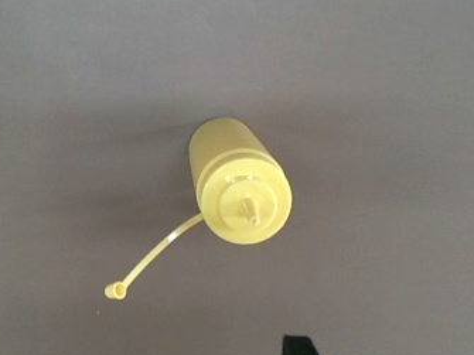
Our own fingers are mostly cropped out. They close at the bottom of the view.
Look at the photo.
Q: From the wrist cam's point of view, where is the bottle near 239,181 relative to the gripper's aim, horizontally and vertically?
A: 6.3 centimetres to the right, then 1.6 centimetres up
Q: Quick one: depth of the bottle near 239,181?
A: 35.8 centimetres
